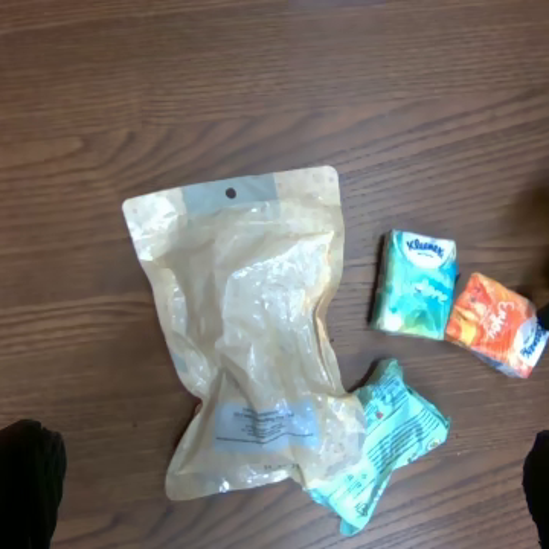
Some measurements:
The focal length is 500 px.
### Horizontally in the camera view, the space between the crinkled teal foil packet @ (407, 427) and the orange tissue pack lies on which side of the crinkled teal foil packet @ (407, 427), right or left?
right

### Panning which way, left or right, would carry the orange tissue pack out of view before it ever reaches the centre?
left

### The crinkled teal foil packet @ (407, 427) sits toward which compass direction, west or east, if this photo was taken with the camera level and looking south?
west

